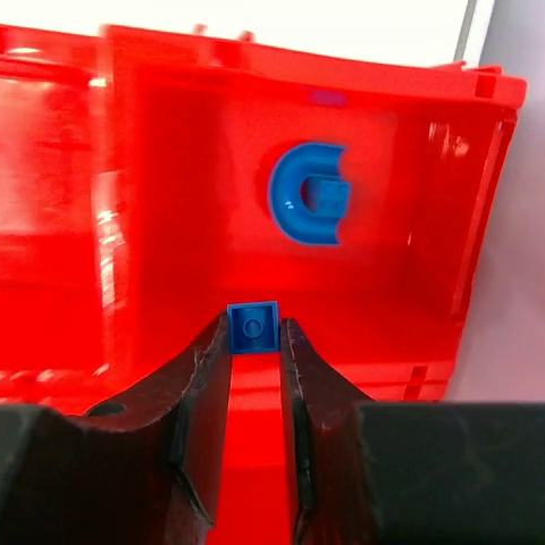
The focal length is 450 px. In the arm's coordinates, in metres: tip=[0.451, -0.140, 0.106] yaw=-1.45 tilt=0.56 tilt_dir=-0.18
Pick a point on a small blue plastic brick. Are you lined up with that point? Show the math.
Small blue plastic brick: pixel (253, 320)
Going straight down, the gripper lands at: (254, 322)
Offset right in the image ~ 0.000 m
Offset up in the image ~ 0.001 m
Image right, in the arm's axes = (cos(yaw), sin(yaw)) = (cos(-1.45), sin(-1.45)) = (0.121, -0.993)
Image up, in the arm's axes = (-sin(yaw), cos(yaw)) = (0.993, 0.121)
Move = offset right * image right + offset up * image up = 0.000 * (0.121, -0.993) + 0.001 * (0.993, 0.121) = (0.001, 0.000) m
New position = tip + move = (0.451, -0.140) + (0.001, 0.000) = (0.452, -0.140) m
Distance to move = sqrt(0.001**2 + 0.000**2) = 0.001 m
Lined up (within 0.02 m)? 0.001 < 0.02, so yes
